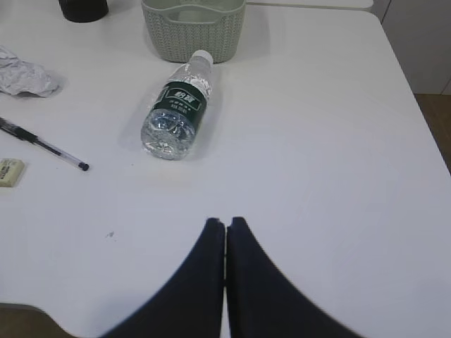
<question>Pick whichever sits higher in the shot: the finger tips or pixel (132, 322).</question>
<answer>The finger tips</answer>
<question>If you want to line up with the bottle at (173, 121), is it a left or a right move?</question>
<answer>Left</answer>
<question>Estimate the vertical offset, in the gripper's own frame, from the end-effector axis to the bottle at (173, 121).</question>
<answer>Down: 5.4 cm</answer>
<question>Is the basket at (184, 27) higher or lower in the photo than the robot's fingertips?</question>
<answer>Higher</answer>
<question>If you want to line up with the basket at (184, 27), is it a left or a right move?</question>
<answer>Left</answer>
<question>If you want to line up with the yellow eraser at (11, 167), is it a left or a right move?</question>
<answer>Left</answer>
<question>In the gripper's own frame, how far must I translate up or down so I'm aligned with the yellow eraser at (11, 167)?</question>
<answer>Down: 10.1 cm</answer>
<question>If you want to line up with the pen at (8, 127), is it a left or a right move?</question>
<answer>Left</answer>
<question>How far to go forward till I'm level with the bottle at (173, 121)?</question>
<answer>Approx. 27.8 cm</answer>
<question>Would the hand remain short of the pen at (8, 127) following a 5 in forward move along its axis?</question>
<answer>Yes</answer>
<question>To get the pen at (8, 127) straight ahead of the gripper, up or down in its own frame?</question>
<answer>Down</answer>
